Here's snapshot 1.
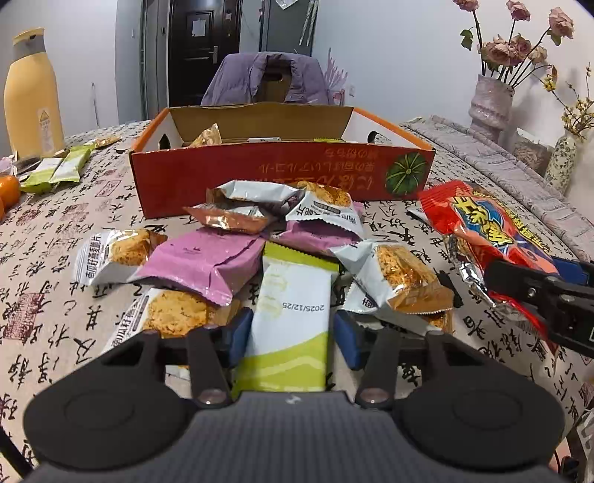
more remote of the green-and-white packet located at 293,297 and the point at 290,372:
The green-and-white packet located at 293,297
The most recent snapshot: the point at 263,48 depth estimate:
242.6 cm
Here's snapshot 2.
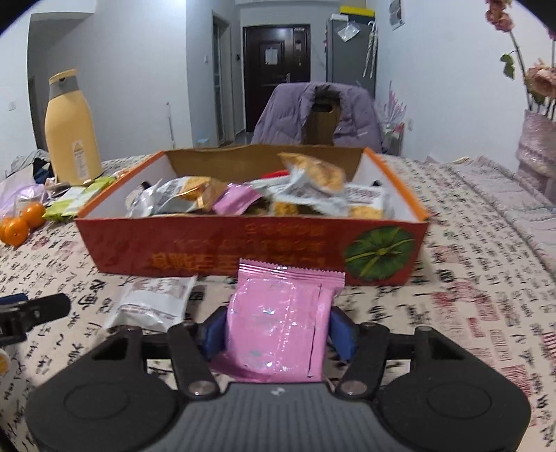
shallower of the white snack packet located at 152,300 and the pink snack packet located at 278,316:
The pink snack packet
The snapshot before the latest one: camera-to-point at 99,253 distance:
18.2 cm
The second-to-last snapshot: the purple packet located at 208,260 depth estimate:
16.6 cm
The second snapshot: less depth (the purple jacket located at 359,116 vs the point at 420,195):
The point at 420,195
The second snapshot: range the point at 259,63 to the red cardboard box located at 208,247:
480.1 cm
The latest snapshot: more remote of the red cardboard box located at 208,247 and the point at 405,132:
The point at 405,132
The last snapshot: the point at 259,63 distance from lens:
366.8 cm
